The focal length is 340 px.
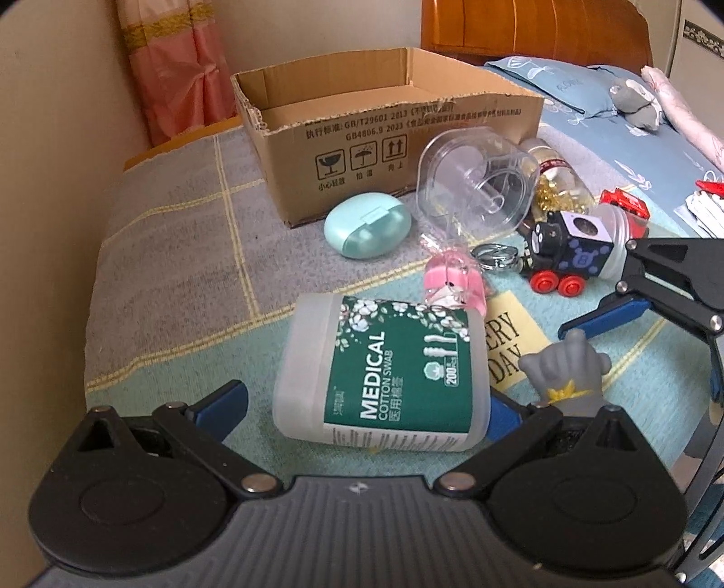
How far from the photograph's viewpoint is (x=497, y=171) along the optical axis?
0.191 meters

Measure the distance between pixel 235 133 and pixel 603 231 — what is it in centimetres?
38.8

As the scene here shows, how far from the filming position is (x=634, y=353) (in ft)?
0.538

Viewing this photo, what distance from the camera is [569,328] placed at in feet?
0.541

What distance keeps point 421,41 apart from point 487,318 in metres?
1.173

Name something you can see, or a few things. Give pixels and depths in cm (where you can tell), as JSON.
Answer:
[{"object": "pink keychain bottle", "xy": [452, 276], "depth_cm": 17.7}, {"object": "clear plastic jar", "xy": [475, 180]}, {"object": "open cardboard box", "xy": [388, 130], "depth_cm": 20.5}, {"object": "mint oval case", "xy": [367, 223], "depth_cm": 20.7}, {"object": "black toy train", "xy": [565, 253], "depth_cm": 16.7}, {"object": "red toy car", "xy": [625, 203], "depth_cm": 21.5}]

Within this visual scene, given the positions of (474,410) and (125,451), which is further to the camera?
(474,410)

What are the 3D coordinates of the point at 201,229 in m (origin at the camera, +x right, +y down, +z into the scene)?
(-0.123, -0.058, 0.242)

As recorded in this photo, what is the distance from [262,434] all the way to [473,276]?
5.46 inches

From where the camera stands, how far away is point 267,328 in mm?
188

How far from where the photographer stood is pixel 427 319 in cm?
13.8

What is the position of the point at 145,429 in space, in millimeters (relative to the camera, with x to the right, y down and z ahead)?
(-62, 37, 79)

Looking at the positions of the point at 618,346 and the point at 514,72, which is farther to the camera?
the point at 514,72

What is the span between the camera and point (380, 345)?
0.131 meters

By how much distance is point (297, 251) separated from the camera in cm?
22.4

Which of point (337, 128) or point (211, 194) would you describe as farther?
point (211, 194)

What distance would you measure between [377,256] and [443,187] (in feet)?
0.204

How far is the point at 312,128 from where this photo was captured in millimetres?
183
